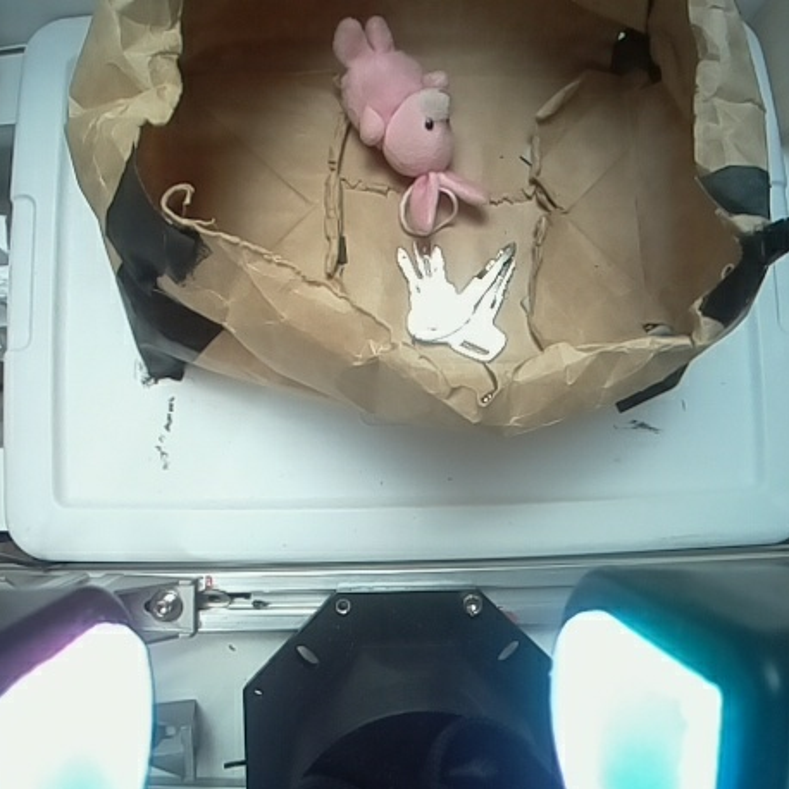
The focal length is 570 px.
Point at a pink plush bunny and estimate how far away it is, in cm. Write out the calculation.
Position in the image: (398, 104)
Edge pixels: (363, 139), (449, 96)
Size in pixels = sqrt((449 - 363)**2 + (139 - 96)**2) = 96 px
Actual size ~ 4.4 cm
Depth = focal length * actual size / size in pixels = 570 * 4.4 / 96 = 26.1 cm
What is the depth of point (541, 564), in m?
0.283
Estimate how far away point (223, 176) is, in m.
0.291
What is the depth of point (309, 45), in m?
0.288
